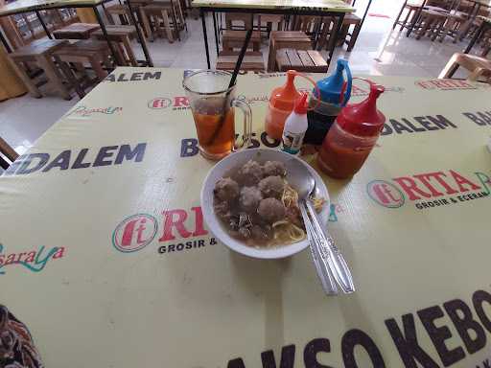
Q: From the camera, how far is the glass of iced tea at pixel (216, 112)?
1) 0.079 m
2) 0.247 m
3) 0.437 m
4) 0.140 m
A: 3
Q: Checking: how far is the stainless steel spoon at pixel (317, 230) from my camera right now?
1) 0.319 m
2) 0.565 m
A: 1
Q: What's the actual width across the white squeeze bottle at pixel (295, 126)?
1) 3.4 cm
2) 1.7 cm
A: 1
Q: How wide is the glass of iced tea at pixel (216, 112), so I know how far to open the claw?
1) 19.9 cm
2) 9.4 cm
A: 2
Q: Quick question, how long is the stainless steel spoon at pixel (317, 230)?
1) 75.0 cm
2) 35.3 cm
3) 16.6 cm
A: 3
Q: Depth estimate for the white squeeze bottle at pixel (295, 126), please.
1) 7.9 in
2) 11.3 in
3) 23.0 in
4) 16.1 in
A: 4
